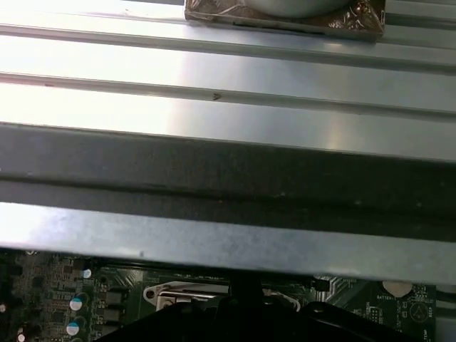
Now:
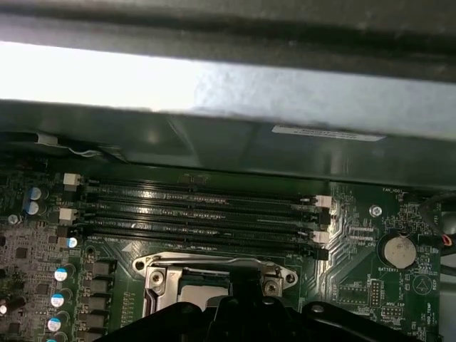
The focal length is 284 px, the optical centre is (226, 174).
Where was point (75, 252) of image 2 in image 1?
[89, 281]
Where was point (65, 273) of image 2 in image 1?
[80, 303]
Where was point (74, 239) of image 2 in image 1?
[88, 270]
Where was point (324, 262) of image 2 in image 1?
[325, 293]
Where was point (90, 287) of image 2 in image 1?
[103, 315]
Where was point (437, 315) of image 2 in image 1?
[433, 340]
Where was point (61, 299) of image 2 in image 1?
[76, 328]
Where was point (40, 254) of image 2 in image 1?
[55, 283]
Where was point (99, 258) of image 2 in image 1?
[111, 287]
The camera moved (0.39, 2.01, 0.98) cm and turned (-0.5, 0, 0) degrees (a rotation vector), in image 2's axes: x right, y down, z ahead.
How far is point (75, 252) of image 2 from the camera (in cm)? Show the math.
Same point in image 1: (89, 281)
Lens distortion: small
Without the rotation = (89, 281) rotated by (0.5, 0, 0) degrees = (89, 278)
Disparity in y = 278 - 252 = 26 px
Pixels from centre = 278 - 174 = 104 px
Depth = (focal length · move down - pixels from centre · move ahead) / disparity = (284 · 2.01 - 104 · 0.98) / 26 = (570.84 - 101.92) / 26 = 468.92 / 26 = 18.0 cm
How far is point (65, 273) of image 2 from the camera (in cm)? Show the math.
Same point in image 1: (80, 303)
Lens distortion: small
Without the rotation = (80, 303) rotated by (0.5, 0, 0) degrees = (81, 300)
Disparity in y = 300 - 273 = 27 px
Pixels from centre = 300 - 174 = 126 px
Depth = (focal length · move down - pixels from centre · move ahead) / disparity = (284 · 2.01 - 126 · 0.98) / 27 = (570.84 - 123.48) / 27 = 447.36 / 27 = 16.6 cm
